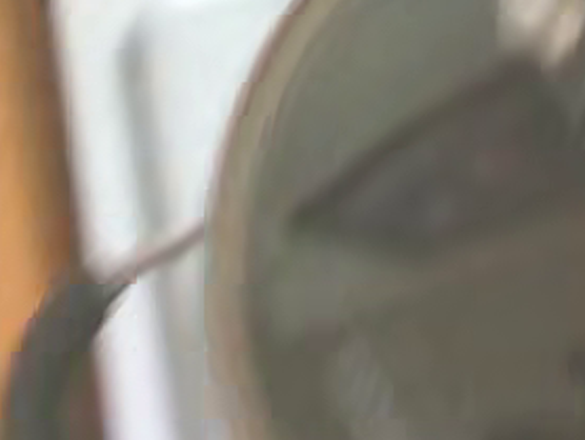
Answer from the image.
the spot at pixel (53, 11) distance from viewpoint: 14 inches.
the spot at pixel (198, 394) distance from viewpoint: 13 inches.
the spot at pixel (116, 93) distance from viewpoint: 14 inches.
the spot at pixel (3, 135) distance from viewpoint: 13 inches.
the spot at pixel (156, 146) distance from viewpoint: 13 inches.
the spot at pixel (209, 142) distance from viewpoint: 13 inches.
